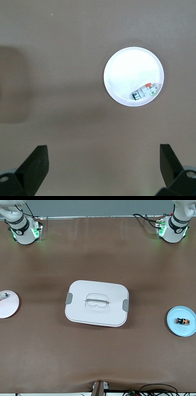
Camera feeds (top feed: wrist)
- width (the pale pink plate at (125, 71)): 181mm.
